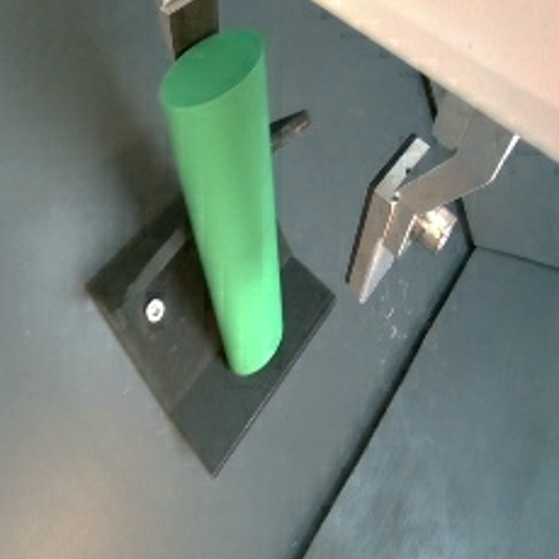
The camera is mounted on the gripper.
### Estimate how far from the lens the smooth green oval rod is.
About 4.9 inches from the camera.

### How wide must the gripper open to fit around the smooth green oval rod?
The smooth green oval rod: about 1.5 inches.

